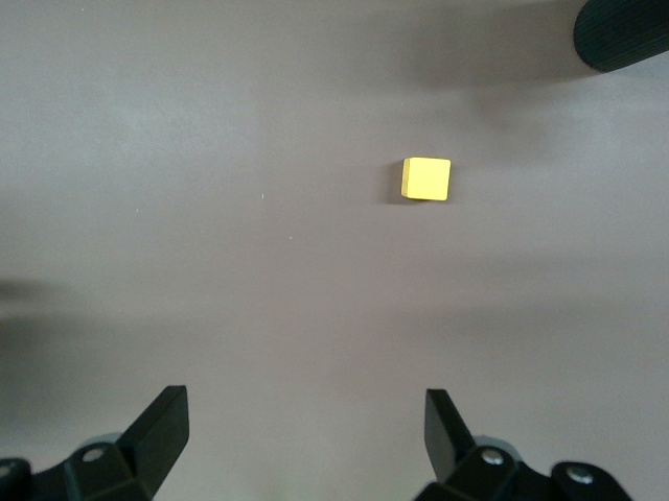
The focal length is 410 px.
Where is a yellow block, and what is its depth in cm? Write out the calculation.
Location: (423, 174)
Opposite edges: (402, 177), (448, 180)
Apparent size = √((448 − 402)² + (180 − 177)²) = 46 px
Real size ≈ 5.6 cm
Depth = focal length × real size / apparent size = 410 × 5.6 / 46 = 49.9 cm
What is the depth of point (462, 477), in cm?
9.8
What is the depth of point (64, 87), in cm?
52.2
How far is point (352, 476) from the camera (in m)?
0.63
